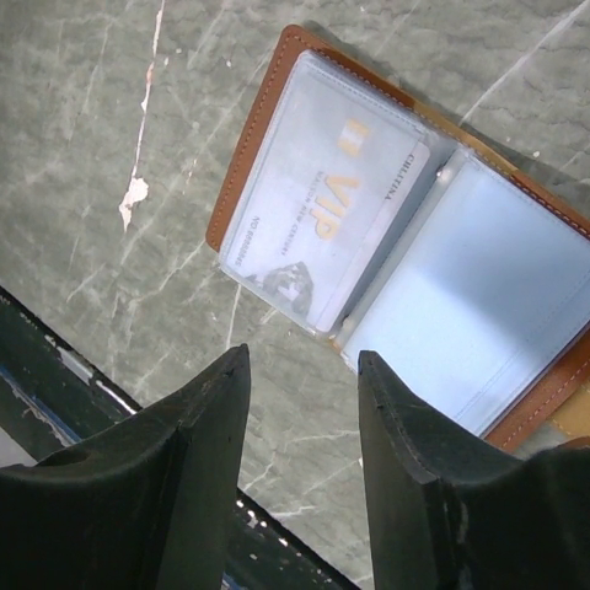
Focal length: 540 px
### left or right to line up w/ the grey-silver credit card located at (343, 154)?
Right

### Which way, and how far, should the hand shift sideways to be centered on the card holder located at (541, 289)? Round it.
Right: 7 centimetres

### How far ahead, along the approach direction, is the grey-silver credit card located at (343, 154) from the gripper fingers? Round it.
Approx. 8 centimetres

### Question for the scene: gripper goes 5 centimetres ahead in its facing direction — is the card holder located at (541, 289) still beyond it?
No

